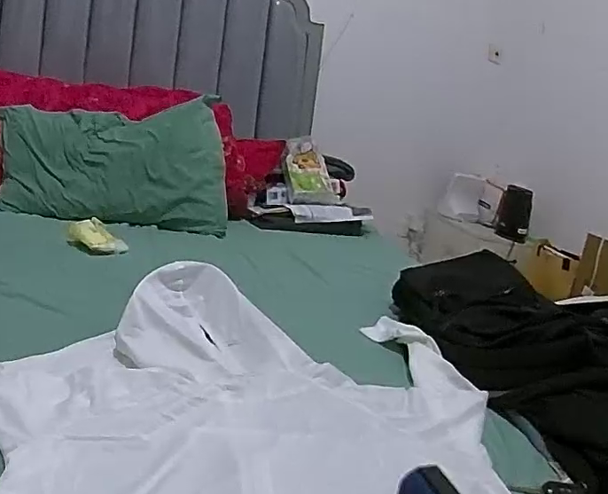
- Depth reading at the spot at pixel 353,76? No need to be exact.
- 8 feet
- Depth reading at the spot at pixel 142,423? No need to be exact.
- 2 feet
- Depth reading at the spot at pixel 372,91? No need to be exact.
- 8 feet
- Depth reading at the spot at pixel 541,65? No need to be exact.
- 9 feet
- Depth reading at the spot at pixel 222,78? No need to be exact.
- 7 feet
- Depth reading at the spot at pixel 572,185? No need to be exact.
- 8 feet
- Distance between the spot at pixel 222,78 and the spot at pixel 142,423 please
No need to be exact.
- 6 feet
